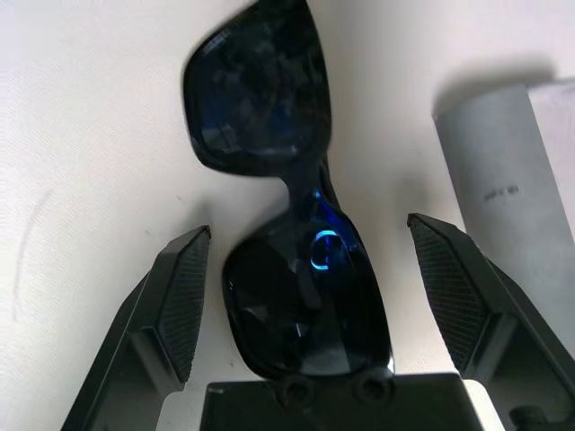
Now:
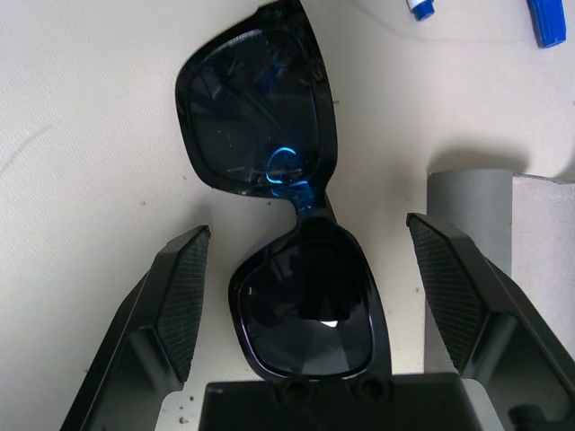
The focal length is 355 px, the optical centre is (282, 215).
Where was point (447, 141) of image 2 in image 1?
[443, 79]
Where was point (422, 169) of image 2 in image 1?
[424, 117]
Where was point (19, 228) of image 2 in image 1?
[50, 289]
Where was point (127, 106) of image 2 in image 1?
[111, 151]
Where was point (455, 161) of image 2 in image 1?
[458, 97]
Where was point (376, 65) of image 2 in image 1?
[341, 29]
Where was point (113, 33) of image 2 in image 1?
[82, 90]
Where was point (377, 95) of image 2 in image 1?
[351, 58]
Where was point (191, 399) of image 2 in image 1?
hidden
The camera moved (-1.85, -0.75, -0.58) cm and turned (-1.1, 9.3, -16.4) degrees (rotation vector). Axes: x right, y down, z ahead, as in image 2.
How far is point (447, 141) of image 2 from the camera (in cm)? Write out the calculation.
Same point in image 1: (443, 79)
Lens distortion: small
Without the rotation = (443, 79) rotated by (1.1, -9.3, 16.4) degrees = (409, 121)
Shift in x = 409 - 447 = -38 px
Pixels from centre = 409 - 282 = 127 px
Depth = (focal length × move right - pixels from centre × move ahead) / shift = (355 × (-1.85) - 127 × (-0.58)) / (-38) = (-656.75 - (-73.66)) / (-38) = -583.09 / (-38) = 15.3 cm
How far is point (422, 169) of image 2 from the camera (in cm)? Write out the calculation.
Same point in image 1: (424, 117)
Lens distortion: small
Without the rotation = (424, 117) rotated by (1.1, -9.3, 16.4) degrees = (383, 149)
Shift in x = 383 - 422 = -39 px
Pixels from centre = 383 - 282 = 101 px
Depth = (focal length × move right - pixels from centre × move ahead) / shift = (355 × (-1.85) - 101 × (-0.58)) / (-39) = (-656.75 - (-58.58)) / (-39) = -598.17 / (-39) = 15.3 cm
